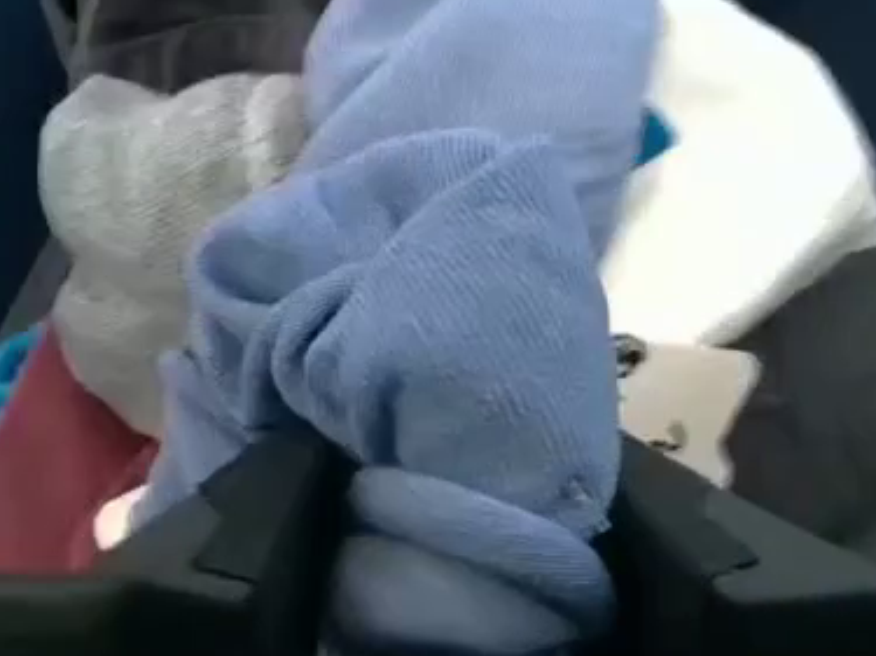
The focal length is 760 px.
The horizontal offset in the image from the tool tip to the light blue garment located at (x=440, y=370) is 0.004 meters to the left.
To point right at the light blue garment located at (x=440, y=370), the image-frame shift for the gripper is up.
